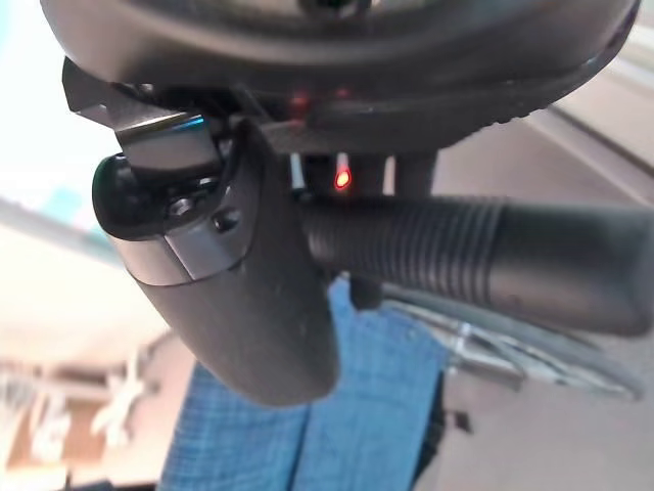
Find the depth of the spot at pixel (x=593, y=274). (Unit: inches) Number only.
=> 2.0
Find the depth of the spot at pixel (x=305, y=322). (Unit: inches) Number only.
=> 2.7
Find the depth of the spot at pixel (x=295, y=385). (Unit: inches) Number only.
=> 3.0
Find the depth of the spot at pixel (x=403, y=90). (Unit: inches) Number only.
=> 1.9
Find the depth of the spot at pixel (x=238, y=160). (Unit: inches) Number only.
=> 2.1
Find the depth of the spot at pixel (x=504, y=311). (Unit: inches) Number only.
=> 2.5
